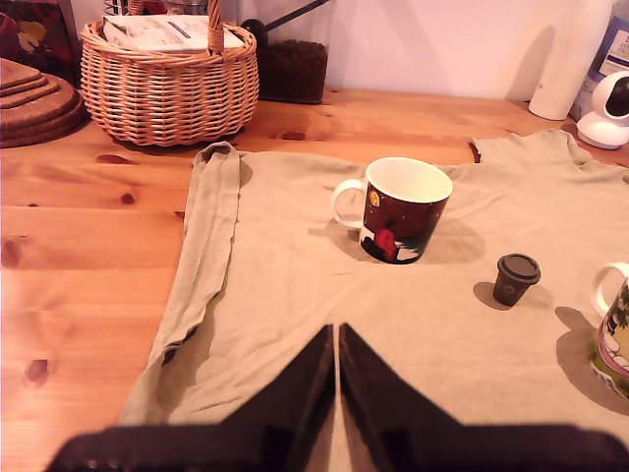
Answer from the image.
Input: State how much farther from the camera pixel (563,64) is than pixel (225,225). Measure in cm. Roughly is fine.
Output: 29 cm
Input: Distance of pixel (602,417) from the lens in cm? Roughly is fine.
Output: 33 cm
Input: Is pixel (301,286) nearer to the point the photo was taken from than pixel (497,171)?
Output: yes
